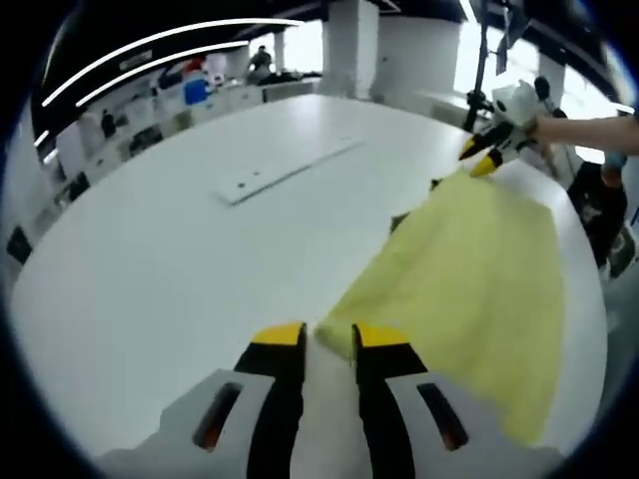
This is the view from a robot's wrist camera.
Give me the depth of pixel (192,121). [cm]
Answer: 150.9 cm.
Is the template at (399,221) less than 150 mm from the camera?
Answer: No.
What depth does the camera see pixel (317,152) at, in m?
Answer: 0.338 m.
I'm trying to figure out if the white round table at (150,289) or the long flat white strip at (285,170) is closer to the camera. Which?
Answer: The white round table.
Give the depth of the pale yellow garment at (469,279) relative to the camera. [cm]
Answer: 15.4 cm.
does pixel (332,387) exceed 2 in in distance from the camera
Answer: Yes.
